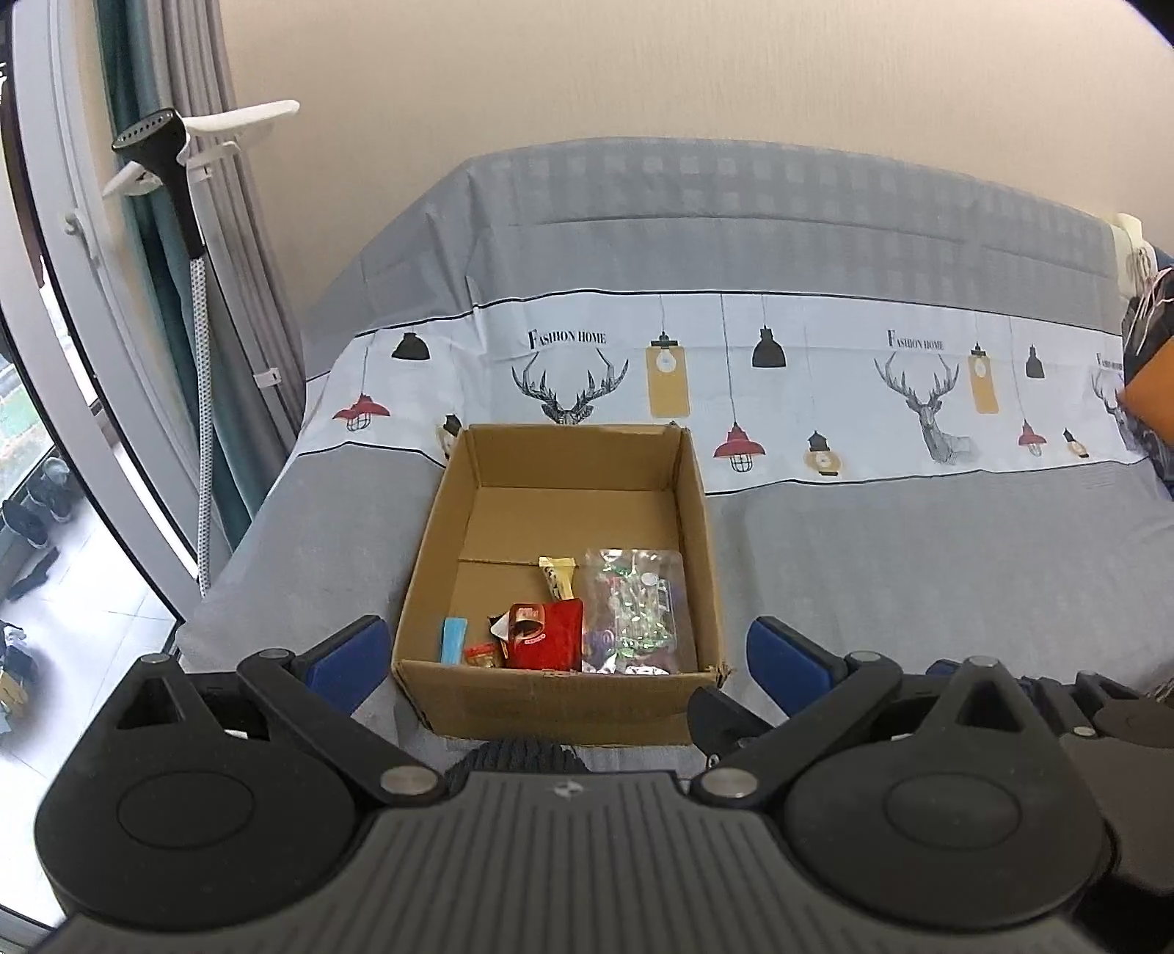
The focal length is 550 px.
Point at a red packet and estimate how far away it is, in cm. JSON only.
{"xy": [547, 635], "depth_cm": 52.7}
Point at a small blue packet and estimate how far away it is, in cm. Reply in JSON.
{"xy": [453, 638], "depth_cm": 56.4}
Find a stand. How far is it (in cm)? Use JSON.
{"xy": [191, 243], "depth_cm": 63.6}
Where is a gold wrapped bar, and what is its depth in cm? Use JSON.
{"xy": [557, 577], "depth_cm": 59.0}
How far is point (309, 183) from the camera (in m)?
0.881
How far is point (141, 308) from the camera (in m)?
0.759
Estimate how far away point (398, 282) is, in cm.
83.3
